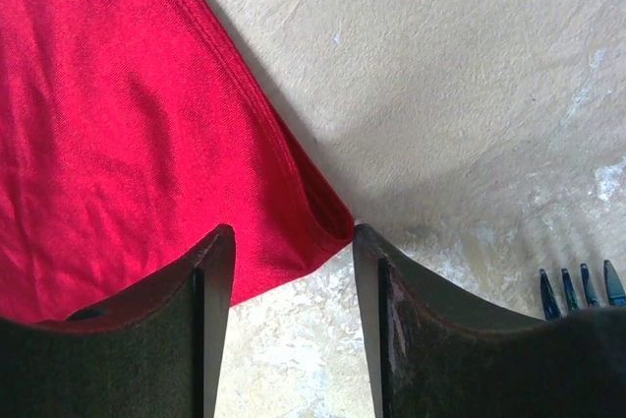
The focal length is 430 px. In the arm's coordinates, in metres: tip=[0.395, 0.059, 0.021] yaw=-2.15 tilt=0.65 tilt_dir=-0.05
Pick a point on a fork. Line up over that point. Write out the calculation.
Fork: pixel (615, 292)
Where the gripper would land: (302, 222)
Gap right in the image ≈ 0.101 m
Gap up in the image ≈ -0.008 m
Image right, in the arm's axes = (cos(yaw), sin(yaw)) = (cos(-2.15), sin(-2.15)) = (-0.547, -0.837)
Image up, in the arm's axes = (-sin(yaw), cos(yaw)) = (0.837, -0.547)
Move = gap right × image right + gap up × image up = 0.101 × (-0.547, -0.837) + (-0.008) × (0.837, -0.547) = (-0.062, -0.080) m
New position = tip + move = (0.395, 0.059) + (-0.062, -0.080) = (0.333, -0.021) m
Distance to move = √((-0.062)² + (-0.080)²) = 0.101 m
Lined up before the move (within 0.02 m)? 0.101 ≥ 0.02, so no
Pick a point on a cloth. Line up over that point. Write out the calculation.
Cloth: pixel (83, 137)
Where the gripper would land: (302, 222)
Gap right in the image ≈ -0.099 m
Gap up in the image ≈ 0.025 m
Image right, in the arm's axes = (cos(yaw), sin(yaw)) = (cos(-2.15), sin(-2.15)) = (-0.547, -0.837)
Image up, in the arm's axes = (-sin(yaw), cos(yaw)) = (0.837, -0.547)
Move = gap right × image right + gap up × image up = -0.099 × (-0.547, -0.837) + 0.025 × (0.837, -0.547) = (0.075, 0.069) m
New position = tip + move = (0.395, 0.059) + (0.075, 0.069) = (0.470, 0.128) m
Distance to move = √(0.075² + 0.069²) = 0.102 m
Lined up before the move (within 0.02 m)? 0.102 ≥ 0.02, so no
